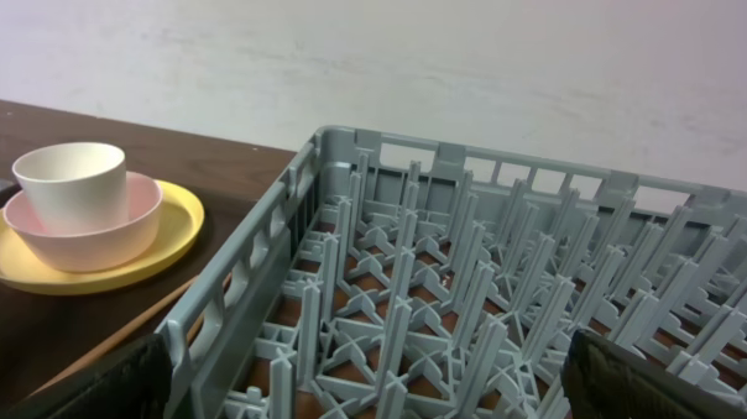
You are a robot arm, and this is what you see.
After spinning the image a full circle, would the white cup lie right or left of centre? left
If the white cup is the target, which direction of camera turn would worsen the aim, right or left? right
